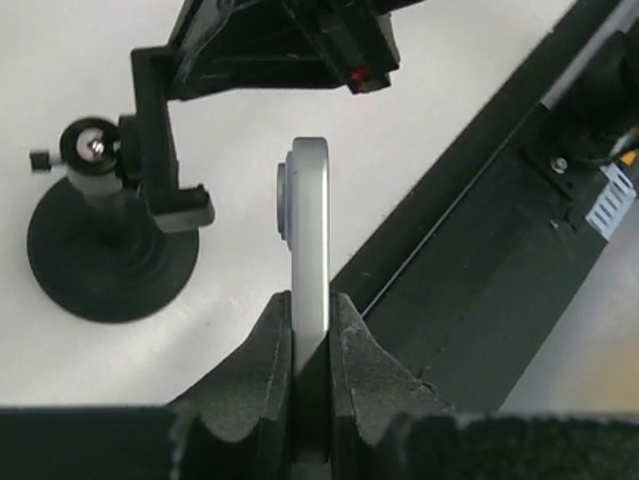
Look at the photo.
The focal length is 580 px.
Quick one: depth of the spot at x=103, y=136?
Estimated at 0.240 metres.
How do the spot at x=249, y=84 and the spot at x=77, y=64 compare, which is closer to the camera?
It's the spot at x=249, y=84.
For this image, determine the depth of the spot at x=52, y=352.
0.371 metres from the camera.
